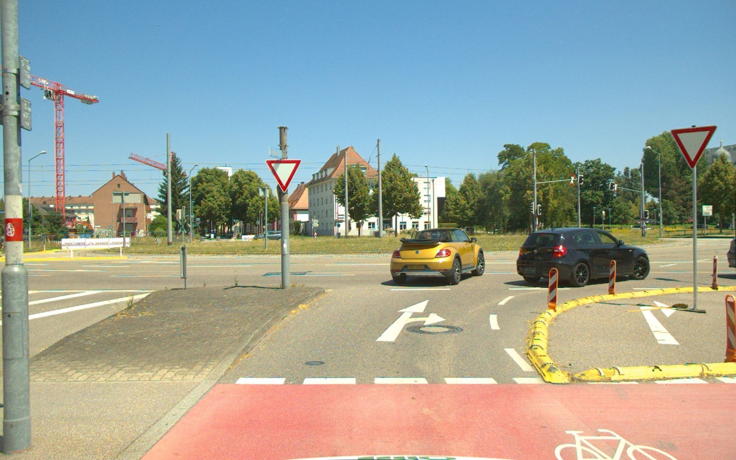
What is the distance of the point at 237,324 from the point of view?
29.4ft

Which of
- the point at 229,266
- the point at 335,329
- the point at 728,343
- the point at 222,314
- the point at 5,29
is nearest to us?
the point at 5,29

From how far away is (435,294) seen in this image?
46.2 ft

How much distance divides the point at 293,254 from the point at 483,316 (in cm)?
1978

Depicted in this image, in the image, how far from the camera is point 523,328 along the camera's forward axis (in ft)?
30.1

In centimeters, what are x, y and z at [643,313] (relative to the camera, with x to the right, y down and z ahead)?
(460, 142, 1059)

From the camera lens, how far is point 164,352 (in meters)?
7.31

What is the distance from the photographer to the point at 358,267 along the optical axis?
21.9 m

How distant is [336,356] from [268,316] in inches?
108

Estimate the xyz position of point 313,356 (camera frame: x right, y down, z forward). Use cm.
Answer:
(-71, 146, 724)

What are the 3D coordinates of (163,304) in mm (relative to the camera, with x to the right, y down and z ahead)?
(-4010, 1410, 11781)

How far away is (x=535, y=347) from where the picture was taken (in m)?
7.43

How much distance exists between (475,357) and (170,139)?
46.4 m

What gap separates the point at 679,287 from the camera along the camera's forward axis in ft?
46.1

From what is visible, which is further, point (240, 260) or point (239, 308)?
point (240, 260)

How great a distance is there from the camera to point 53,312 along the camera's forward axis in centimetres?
1253

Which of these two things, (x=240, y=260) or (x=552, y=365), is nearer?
(x=552, y=365)

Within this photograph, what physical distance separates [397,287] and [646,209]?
2705 inches

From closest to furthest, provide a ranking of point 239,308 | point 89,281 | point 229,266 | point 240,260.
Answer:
point 239,308 < point 89,281 < point 229,266 < point 240,260

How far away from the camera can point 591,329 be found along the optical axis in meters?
9.13

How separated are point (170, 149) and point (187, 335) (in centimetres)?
4423

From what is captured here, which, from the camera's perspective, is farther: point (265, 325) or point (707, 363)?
point (265, 325)

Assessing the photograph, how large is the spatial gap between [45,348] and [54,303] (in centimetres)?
628
